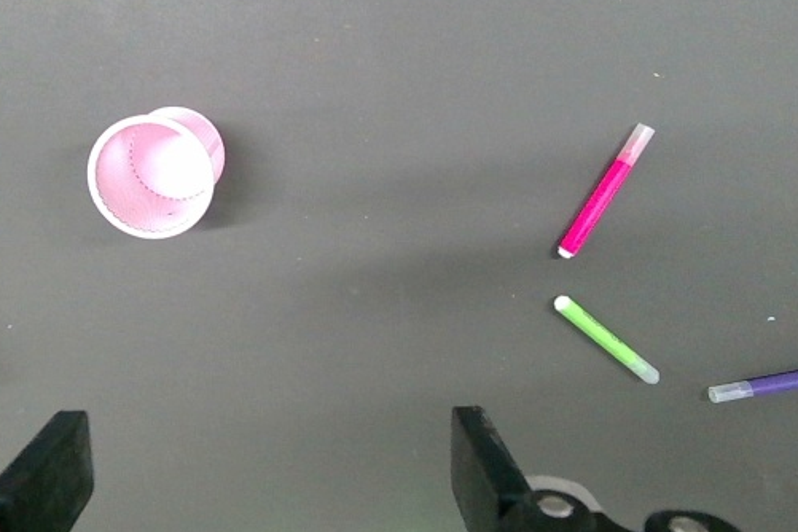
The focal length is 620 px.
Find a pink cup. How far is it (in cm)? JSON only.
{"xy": [156, 161], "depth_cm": 52.9}
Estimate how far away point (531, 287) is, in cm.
57.5
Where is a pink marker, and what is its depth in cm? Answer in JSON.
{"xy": [585, 223], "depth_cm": 55.0}
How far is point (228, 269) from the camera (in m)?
0.565
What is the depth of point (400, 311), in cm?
57.9
